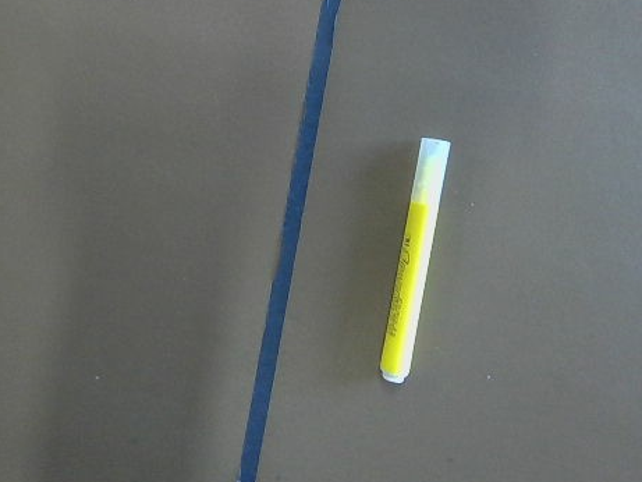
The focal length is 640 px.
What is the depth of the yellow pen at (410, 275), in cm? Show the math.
True size: about 13.2 cm
Opposite edges: (392, 380), (435, 139)
Size in pixels = sqrt((435 - 392)^2 + (380 - 139)^2) = 245 px
Depth = focal length * true size / size in pixels = 640 * 13.2 / 245 = 34.5 cm
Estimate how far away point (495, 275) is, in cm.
35.5
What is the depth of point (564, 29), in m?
0.353
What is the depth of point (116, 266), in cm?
36.4
